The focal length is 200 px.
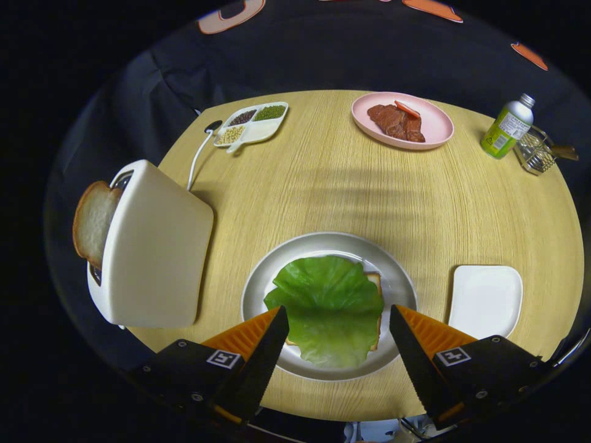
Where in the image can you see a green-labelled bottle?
(507,128)

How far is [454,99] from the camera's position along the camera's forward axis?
0.35 metres

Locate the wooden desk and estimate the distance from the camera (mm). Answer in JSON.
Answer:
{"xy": [370, 191], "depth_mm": 276}

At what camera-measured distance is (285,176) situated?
325 millimetres

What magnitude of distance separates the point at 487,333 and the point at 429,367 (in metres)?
0.23

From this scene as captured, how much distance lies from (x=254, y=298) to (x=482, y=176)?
42.7 cm

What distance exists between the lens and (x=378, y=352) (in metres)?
0.17

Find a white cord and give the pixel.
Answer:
[191, 173]

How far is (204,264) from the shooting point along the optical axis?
29.6 centimetres

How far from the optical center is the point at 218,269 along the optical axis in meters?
0.28

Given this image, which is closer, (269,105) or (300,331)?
(300,331)

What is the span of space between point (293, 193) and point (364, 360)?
11.02 inches

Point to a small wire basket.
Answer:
[535, 152]

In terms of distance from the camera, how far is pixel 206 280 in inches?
11.16

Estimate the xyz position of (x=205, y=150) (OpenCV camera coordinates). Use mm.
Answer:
(-229, -195, 431)

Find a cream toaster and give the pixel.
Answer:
[155, 246]

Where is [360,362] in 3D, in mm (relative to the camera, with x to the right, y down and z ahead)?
(61, 181, 164)

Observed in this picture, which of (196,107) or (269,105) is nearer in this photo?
(269,105)

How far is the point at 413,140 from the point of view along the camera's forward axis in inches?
10.82

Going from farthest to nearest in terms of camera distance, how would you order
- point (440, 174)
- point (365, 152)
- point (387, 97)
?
1. point (387, 97)
2. point (365, 152)
3. point (440, 174)

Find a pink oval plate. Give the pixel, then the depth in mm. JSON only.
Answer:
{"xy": [432, 125], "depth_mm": 303}

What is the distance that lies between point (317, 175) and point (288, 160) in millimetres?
70

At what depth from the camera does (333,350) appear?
176mm
